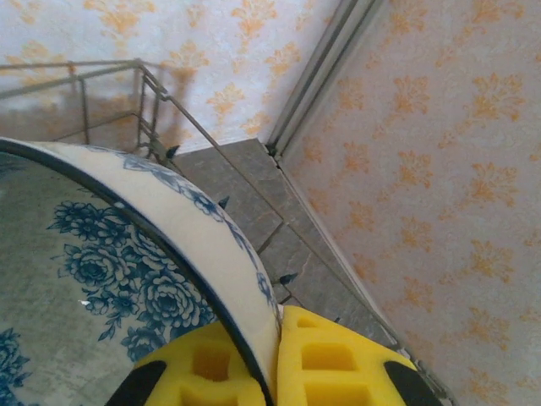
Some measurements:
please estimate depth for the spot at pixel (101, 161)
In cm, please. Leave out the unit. 6.5
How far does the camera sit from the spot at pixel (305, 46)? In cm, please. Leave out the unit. 45.6
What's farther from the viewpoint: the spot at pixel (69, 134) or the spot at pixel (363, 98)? spot at pixel (363, 98)
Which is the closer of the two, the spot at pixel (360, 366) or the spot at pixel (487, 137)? spot at pixel (360, 366)
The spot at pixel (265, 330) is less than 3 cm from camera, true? no
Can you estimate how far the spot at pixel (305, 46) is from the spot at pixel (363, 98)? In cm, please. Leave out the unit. 10.8
